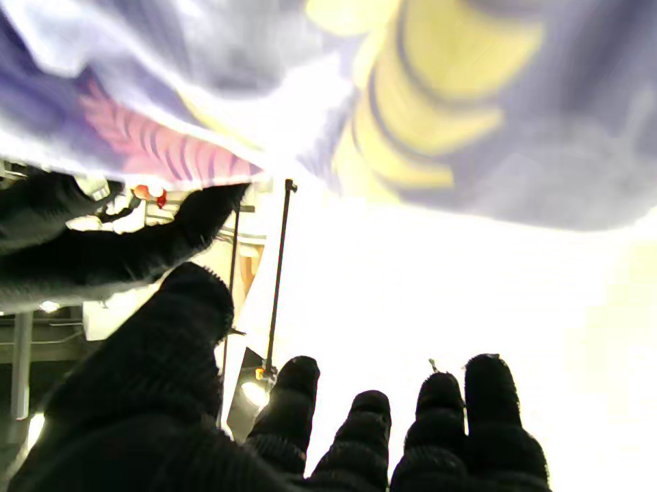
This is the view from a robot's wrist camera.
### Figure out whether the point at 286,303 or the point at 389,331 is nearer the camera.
point at 389,331

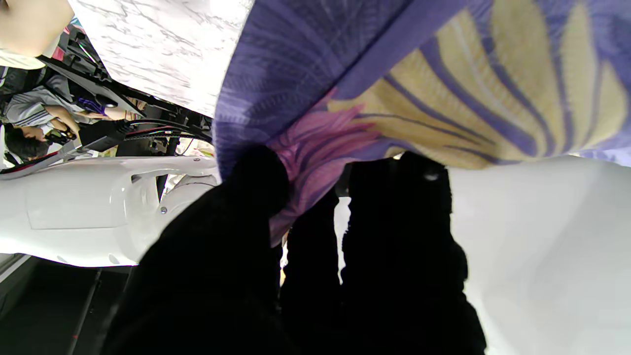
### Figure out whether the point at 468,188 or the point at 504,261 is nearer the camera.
point at 504,261

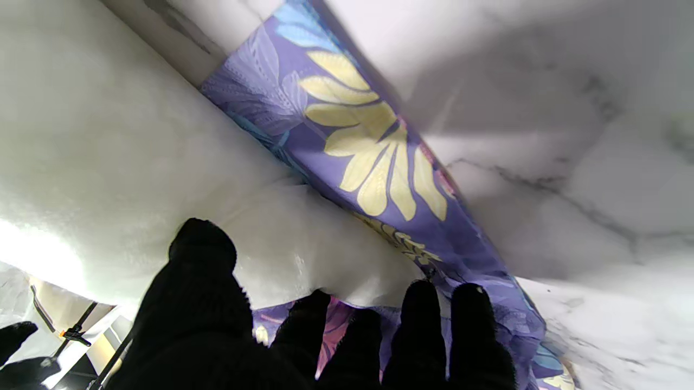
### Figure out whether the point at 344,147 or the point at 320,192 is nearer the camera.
point at 344,147

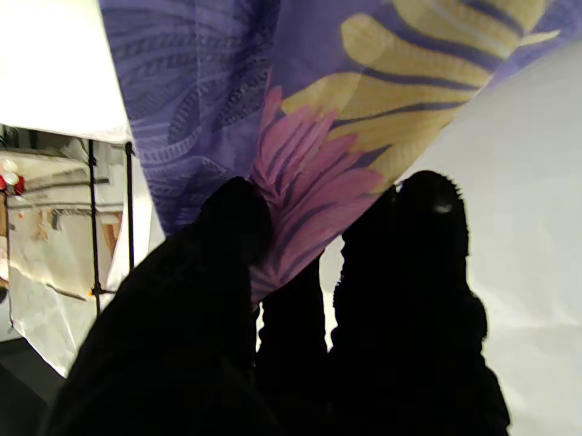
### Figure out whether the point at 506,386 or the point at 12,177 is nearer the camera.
point at 506,386

